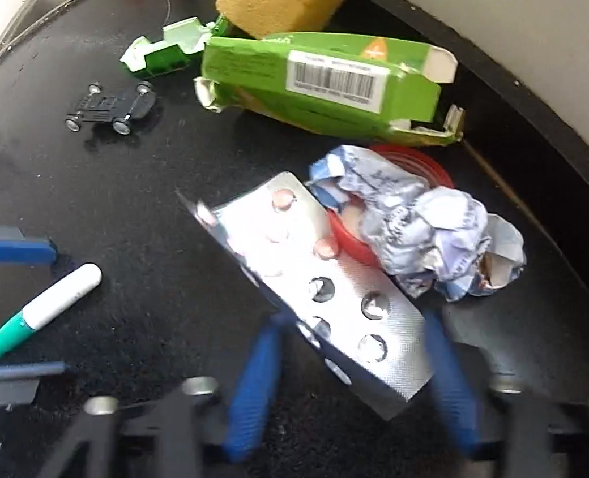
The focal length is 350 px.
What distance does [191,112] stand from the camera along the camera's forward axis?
19.2 centimetres

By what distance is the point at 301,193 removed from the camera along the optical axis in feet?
0.50

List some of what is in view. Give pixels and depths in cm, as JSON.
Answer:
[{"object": "silver blister pack", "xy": [318, 281], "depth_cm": 13.4}, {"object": "crumpled wrapper", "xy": [425, 231], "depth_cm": 9.6}, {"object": "red lid", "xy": [408, 162], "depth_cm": 13.0}, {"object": "torn green carton", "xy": [328, 84], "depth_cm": 12.1}, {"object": "white wall", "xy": [549, 4], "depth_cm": 8.2}]

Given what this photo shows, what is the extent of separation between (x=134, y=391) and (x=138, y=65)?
7.94 inches

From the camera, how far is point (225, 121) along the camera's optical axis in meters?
0.18

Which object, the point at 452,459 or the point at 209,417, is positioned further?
the point at 452,459

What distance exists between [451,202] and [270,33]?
0.508ft

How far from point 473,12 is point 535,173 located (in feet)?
0.27

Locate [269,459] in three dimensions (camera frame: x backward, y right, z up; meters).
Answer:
(-0.110, -0.012, -0.081)

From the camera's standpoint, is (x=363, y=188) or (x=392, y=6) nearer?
(x=363, y=188)

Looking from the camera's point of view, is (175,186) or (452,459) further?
(175,186)

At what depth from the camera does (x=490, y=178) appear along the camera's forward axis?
144 millimetres

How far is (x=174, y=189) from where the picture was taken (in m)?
0.17

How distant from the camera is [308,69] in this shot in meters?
0.12

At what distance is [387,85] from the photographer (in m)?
0.11

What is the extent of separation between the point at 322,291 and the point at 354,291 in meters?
0.01

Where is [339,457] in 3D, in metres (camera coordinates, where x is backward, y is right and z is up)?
(-0.107, 0.013, -0.079)

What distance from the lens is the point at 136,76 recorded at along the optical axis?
21.8 cm
